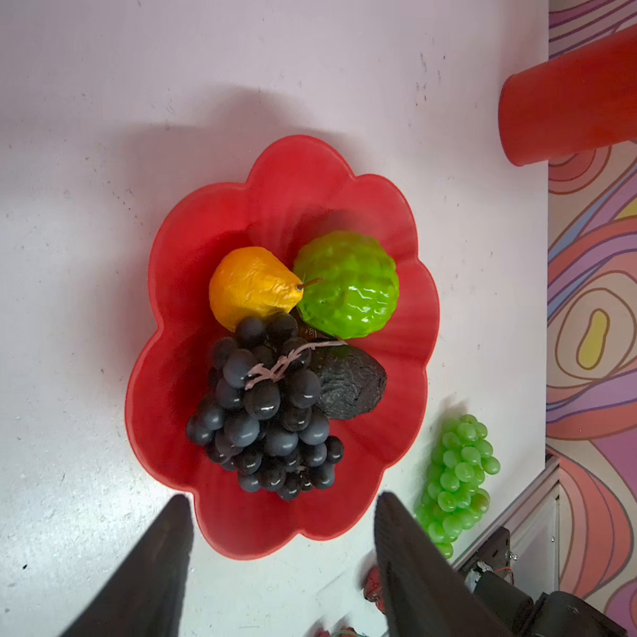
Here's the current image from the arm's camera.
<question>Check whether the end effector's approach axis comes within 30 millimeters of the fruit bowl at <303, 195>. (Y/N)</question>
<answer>N</answer>
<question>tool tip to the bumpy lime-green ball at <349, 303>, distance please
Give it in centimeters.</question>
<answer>15.5</answer>
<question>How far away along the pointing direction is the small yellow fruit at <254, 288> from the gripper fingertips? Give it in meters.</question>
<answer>0.127</answer>
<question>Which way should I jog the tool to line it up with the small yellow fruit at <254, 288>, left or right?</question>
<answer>left</answer>
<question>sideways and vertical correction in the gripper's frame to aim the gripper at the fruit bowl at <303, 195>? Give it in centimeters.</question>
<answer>right: 1.7 and up: 4.5</answer>
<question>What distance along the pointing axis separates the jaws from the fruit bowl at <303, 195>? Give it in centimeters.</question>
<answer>19.3</answer>
